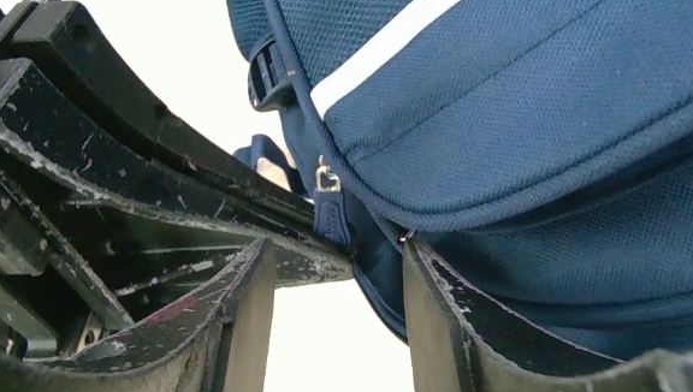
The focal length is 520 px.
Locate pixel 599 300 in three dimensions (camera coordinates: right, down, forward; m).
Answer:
(0.066, 0.027, 0.135)

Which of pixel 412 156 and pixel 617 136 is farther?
pixel 412 156

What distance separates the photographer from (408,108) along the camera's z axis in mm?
135

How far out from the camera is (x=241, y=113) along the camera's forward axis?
0.36 m

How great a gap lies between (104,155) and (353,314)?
16.6 centimetres

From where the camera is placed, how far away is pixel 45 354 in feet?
0.55

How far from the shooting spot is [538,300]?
14.6 cm

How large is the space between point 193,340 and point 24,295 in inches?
4.08

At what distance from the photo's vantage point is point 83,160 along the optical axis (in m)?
0.14

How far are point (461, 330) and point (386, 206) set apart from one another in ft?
0.19

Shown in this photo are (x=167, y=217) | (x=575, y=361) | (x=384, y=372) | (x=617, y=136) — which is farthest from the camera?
(x=384, y=372)

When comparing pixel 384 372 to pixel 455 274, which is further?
pixel 384 372

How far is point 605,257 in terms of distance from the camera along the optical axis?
0.429 ft

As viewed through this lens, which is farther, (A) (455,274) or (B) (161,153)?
(B) (161,153)

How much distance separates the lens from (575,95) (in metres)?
0.11

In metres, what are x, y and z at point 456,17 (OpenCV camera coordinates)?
(0.027, -0.045, 0.127)

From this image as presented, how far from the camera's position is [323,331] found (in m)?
0.28

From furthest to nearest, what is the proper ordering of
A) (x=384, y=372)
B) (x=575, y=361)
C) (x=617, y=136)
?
1. (x=384, y=372)
2. (x=617, y=136)
3. (x=575, y=361)

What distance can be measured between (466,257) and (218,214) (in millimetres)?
76

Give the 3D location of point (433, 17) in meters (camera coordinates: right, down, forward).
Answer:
(0.022, -0.046, 0.131)

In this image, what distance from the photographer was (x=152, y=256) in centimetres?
17.0

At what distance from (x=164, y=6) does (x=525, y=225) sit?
1.391 feet

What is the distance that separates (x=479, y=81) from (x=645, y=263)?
0.06 meters
